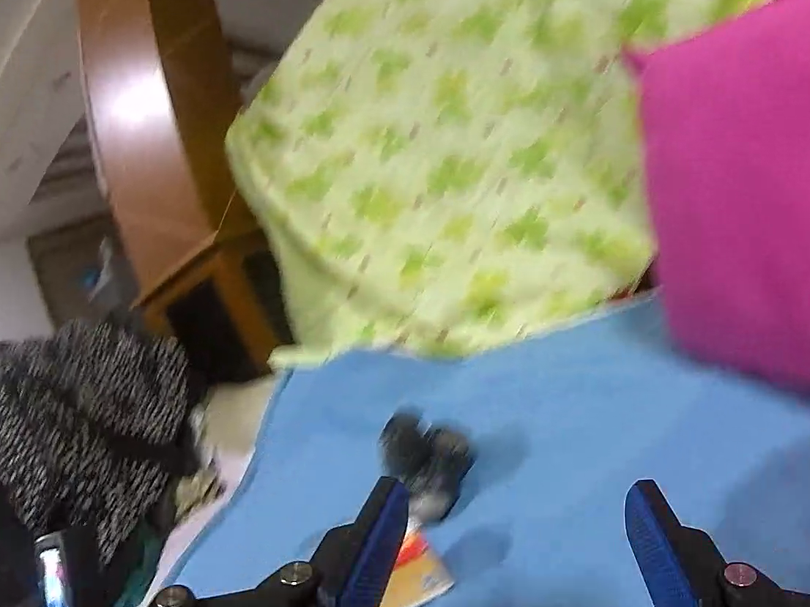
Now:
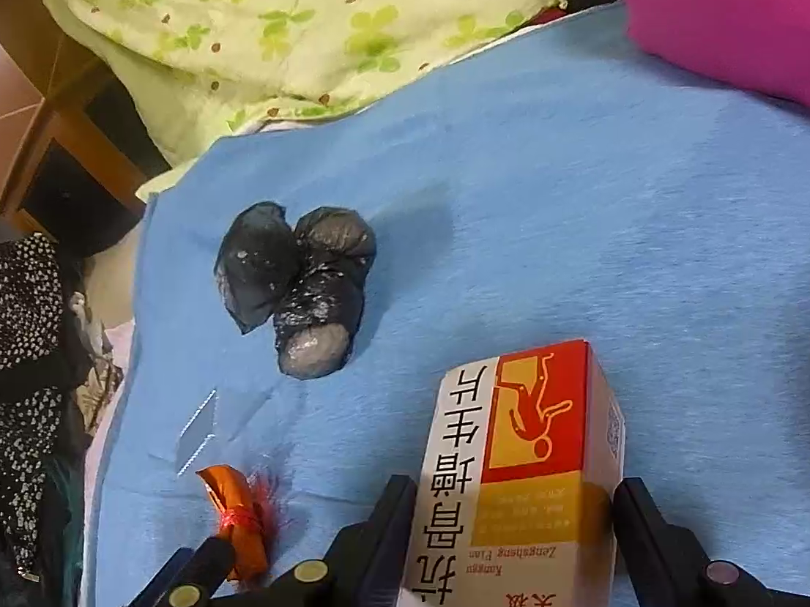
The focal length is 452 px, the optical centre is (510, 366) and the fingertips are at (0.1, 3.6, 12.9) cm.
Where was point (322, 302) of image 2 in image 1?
[439, 479]
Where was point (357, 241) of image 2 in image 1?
[465, 450]
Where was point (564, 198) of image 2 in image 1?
[599, 440]
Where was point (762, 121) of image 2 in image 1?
[736, 389]
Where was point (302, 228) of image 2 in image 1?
[433, 432]
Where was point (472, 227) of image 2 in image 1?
[537, 453]
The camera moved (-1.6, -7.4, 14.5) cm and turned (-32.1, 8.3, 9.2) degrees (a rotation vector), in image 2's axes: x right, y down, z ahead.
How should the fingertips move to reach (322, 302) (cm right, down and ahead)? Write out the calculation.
Match in image 1: (439, 479)
Lens distortion: too large to triangulate
Estimated depth ≈ 24.5 cm
Right of the camera ≈ -10.9 cm
Down from the camera ≈ -3.7 cm
Offset = (right, down, depth) − fingertips = (-10.9, -3.7, 24.5) − (0.1, 3.6, 12.9) = (-11.0, -7.3, 11.6) cm
If I closed now, would that point be between the fingertips? no
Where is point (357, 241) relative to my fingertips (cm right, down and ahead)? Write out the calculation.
Match in image 1: (465, 450)
Lens distortion: too large to triangulate
Estimated depth ≈ 27.0 cm
Right of the camera ≈ -9.8 cm
Down from the camera ≈ -8.0 cm
Offset = (right, down, depth) − fingertips = (-9.8, -8.0, 27.0) − (0.1, 3.6, 12.9) = (-9.9, -11.6, 14.1) cm
If I closed now, would that point be between the fingertips? no
